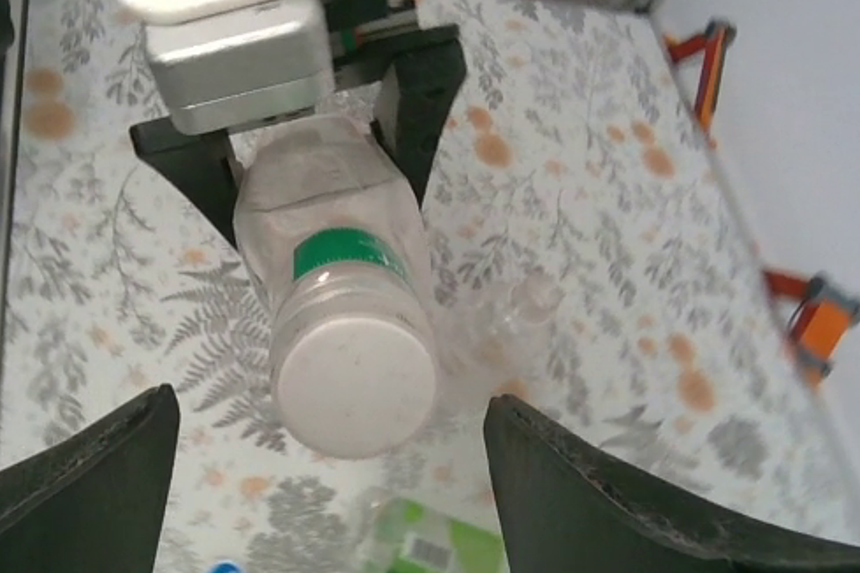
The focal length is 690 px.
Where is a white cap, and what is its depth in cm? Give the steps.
Location: (352, 352)
Endpoints: (351, 290), (358, 457)
Apparent size = sqrt((358 - 351)**2 + (457 - 290)**2) = 167 px
True size ~ 4.0 cm
Depth = focal length * true size / apparent size = 690 * 4.0 / 167 = 16.5 cm
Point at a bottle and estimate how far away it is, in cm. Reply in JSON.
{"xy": [331, 243], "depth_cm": 18.9}
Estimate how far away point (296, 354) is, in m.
0.153
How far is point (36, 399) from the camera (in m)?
0.464
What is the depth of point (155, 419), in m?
0.133
